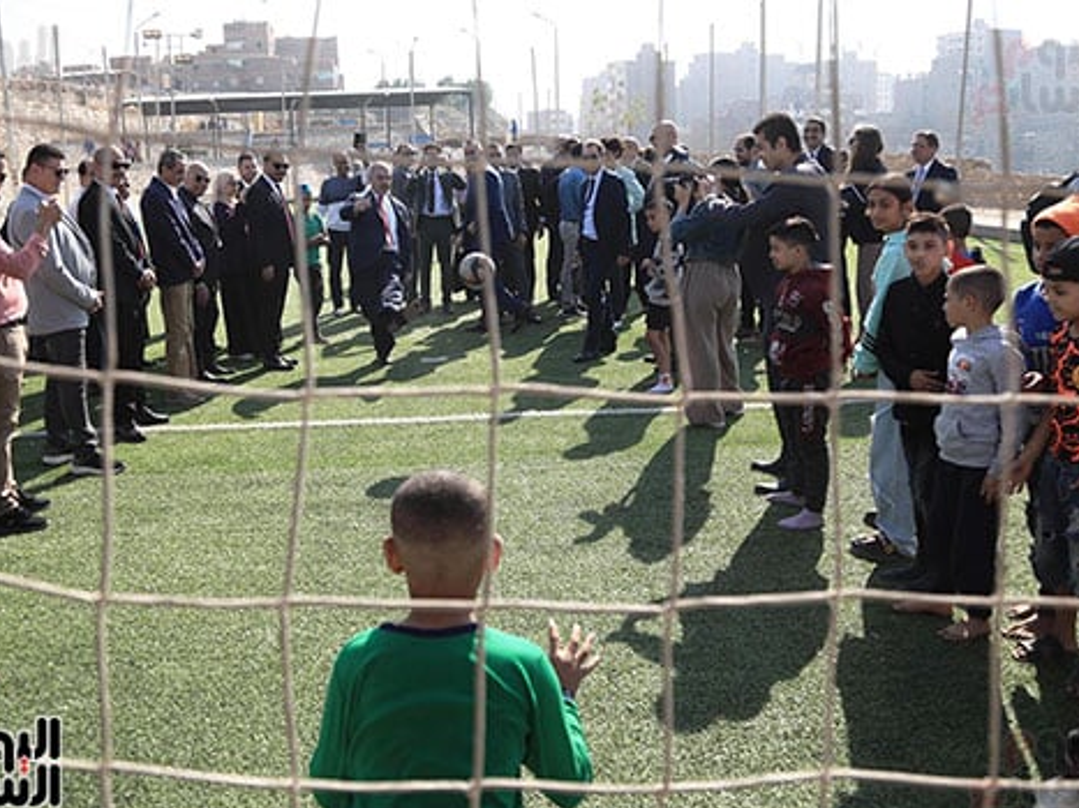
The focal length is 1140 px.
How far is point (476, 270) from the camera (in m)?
7.010
